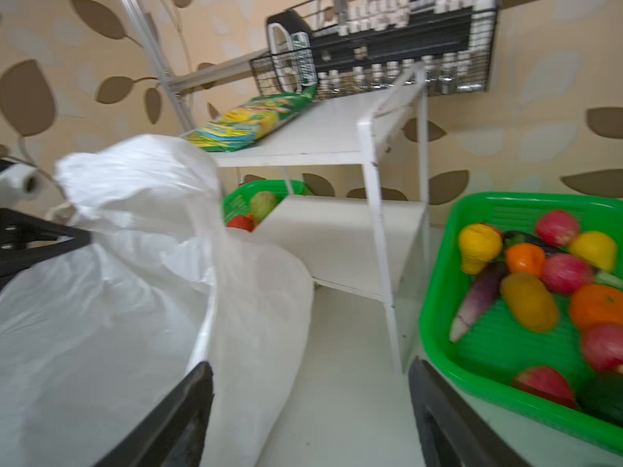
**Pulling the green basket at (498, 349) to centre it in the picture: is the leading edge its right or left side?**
left

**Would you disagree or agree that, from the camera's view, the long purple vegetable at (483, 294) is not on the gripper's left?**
agree

